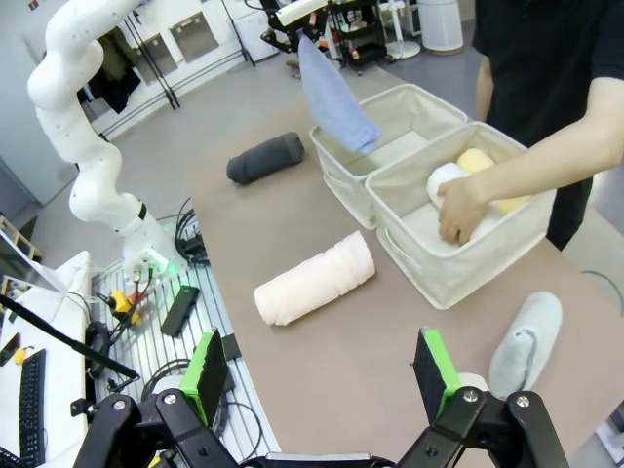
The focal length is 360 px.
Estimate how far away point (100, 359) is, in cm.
62.5
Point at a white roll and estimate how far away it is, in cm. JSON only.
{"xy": [326, 277], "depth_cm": 59.1}
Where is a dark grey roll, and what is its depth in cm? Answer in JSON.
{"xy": [278, 153], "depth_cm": 87.5}
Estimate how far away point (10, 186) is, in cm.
344.7
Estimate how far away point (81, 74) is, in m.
0.597
